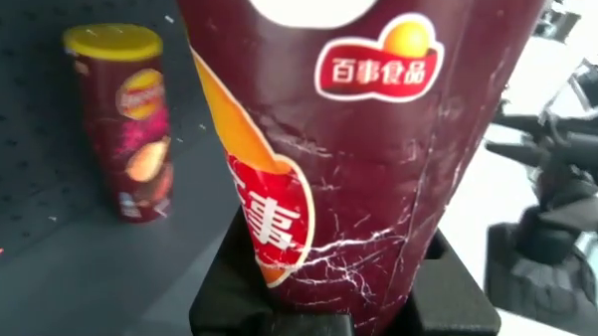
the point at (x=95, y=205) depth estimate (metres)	0.385
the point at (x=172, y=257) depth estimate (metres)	0.349
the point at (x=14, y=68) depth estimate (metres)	0.270
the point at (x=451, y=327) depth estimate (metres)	0.064
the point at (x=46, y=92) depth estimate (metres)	0.300
